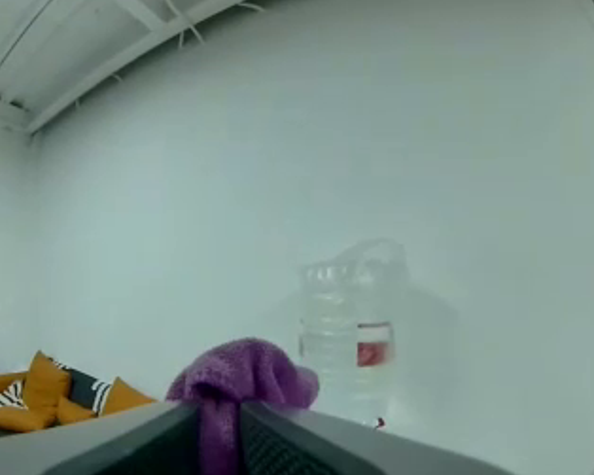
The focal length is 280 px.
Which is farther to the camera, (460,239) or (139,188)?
(139,188)

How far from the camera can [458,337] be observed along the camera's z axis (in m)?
0.918

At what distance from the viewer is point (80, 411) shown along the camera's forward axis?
1.124 meters

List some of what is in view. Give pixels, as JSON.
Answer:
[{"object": "cloth", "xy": [244, 375]}]

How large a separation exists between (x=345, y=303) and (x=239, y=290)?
0.609 m

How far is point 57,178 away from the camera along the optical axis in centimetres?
189.4

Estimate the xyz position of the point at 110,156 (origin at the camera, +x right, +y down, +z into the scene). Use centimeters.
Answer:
(-125.2, -59.4, 167.0)

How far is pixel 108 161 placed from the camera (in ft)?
5.460

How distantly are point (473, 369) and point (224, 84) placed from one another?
1.699m

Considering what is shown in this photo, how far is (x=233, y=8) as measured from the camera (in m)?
1.541

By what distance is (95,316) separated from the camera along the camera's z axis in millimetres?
1462

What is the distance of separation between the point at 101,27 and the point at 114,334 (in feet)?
6.834

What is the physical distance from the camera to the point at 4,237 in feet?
5.690

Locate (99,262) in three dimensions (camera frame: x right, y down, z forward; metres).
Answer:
(-1.244, 0.143, 1.527)

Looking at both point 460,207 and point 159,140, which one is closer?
point 460,207

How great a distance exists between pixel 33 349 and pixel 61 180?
1.530 meters

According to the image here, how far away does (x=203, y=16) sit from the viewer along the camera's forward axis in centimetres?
141.2

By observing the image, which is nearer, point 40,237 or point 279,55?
point 279,55
